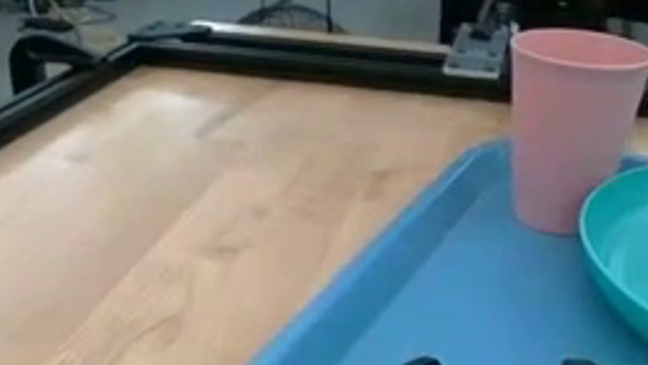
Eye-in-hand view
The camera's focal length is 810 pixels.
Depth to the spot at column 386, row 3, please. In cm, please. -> 344.0 centimetres
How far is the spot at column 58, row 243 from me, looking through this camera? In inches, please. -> 18.4 inches
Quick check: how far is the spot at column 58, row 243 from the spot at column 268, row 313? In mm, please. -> 139 millimetres
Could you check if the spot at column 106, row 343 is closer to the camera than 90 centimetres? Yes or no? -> yes
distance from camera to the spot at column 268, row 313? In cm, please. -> 40.4 centimetres
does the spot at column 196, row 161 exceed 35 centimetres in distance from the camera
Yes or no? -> yes
